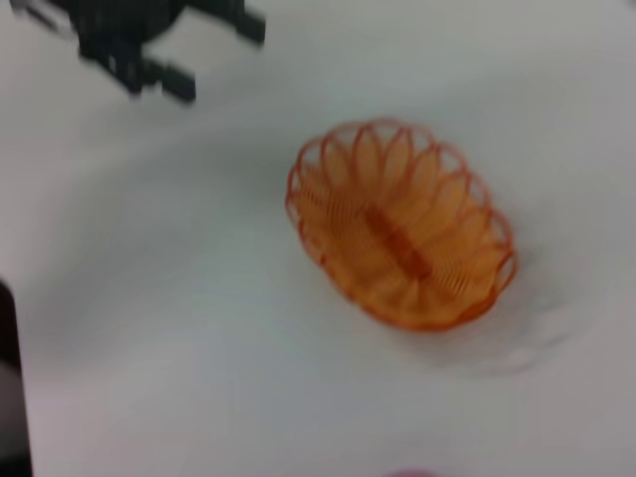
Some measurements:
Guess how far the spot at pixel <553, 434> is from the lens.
34.3 centimetres
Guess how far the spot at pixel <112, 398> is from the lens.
40.0 centimetres
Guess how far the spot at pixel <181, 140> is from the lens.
52.6 centimetres
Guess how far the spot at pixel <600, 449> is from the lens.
33.4 centimetres
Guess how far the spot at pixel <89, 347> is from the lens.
42.5 centimetres
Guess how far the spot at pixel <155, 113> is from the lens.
55.1 centimetres
